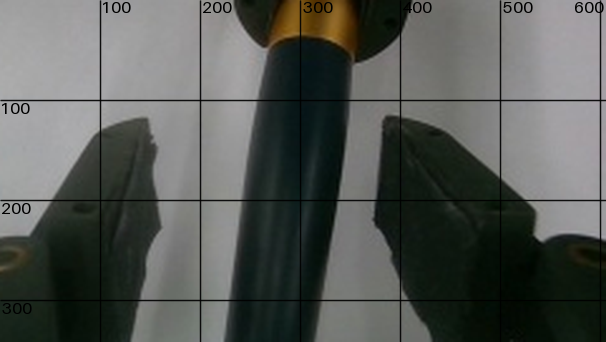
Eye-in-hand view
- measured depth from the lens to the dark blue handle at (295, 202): 4 inches
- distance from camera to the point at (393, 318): 6 inches
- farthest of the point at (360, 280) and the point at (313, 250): the point at (360, 280)
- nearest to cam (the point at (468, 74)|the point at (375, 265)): the point at (375, 265)
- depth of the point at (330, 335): 6 inches
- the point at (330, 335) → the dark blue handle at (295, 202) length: 3 inches
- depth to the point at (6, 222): 5 inches
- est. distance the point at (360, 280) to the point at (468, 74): 3 inches
